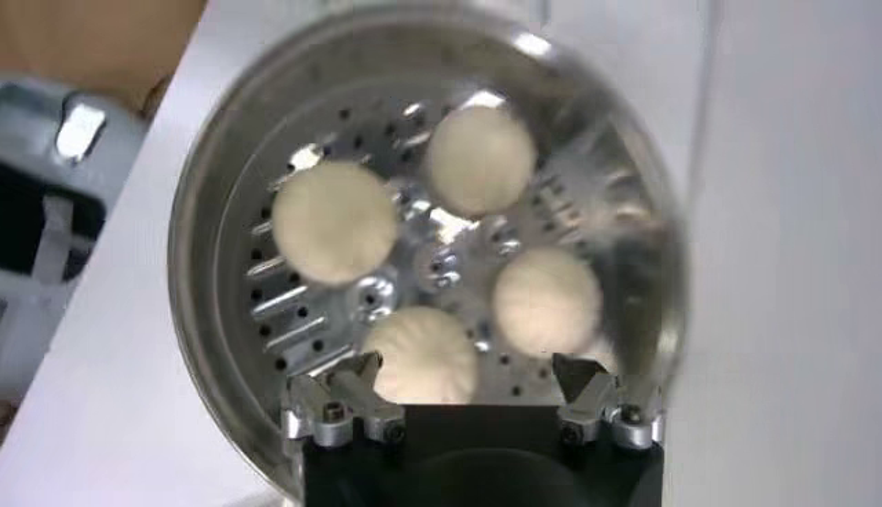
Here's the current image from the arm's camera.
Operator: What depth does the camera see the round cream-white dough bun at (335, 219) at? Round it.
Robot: 26 cm
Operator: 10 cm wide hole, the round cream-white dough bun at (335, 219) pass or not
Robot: yes
